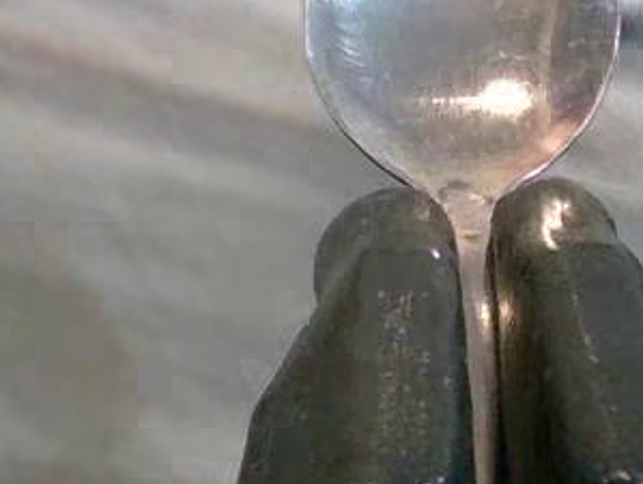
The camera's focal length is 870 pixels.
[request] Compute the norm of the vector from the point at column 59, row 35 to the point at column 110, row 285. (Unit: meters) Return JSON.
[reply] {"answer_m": 0.143}
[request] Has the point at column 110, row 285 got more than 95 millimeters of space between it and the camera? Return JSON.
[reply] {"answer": true}
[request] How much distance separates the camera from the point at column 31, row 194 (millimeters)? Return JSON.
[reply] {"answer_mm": 260}
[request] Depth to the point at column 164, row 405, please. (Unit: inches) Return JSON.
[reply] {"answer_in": 8.3}
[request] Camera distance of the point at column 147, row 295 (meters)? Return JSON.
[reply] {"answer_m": 0.238}
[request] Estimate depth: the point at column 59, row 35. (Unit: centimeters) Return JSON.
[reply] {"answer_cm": 33.8}
